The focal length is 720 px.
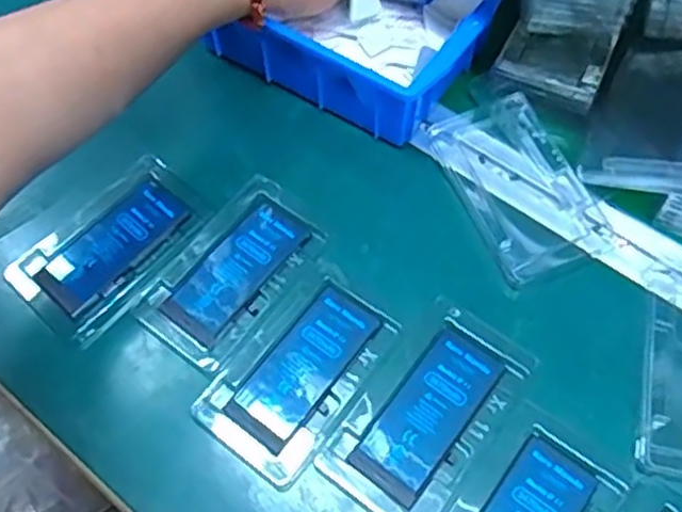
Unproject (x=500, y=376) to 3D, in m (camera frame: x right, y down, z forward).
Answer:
(0.093, 0.070, 0.424)

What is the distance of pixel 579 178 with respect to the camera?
1.544 ft

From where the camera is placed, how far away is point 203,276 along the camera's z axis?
466 millimetres

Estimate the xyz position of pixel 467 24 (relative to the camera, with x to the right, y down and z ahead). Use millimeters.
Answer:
(84, -154, 480)

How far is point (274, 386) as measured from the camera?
1.405ft

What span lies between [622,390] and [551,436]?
0.052 meters

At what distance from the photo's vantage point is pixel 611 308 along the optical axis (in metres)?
0.439

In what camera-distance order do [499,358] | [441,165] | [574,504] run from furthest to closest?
1. [441,165]
2. [499,358]
3. [574,504]

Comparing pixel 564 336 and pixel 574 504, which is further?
pixel 564 336

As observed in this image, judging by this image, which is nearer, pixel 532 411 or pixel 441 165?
pixel 532 411

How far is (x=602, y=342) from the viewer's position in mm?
432

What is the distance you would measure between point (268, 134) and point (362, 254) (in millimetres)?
121

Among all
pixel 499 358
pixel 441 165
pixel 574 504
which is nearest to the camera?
pixel 574 504

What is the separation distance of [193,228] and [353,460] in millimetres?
186

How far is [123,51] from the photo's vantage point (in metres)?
0.416

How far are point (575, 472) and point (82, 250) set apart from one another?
0.336m

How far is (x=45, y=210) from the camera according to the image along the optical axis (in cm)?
50.2

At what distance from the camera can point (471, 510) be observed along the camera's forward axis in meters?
0.390

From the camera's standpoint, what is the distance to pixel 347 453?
409 mm

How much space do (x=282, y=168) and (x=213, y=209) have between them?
58 millimetres

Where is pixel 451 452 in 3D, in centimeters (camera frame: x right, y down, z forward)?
(6.2, 11.0, 40.5)

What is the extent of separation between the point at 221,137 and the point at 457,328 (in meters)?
0.223
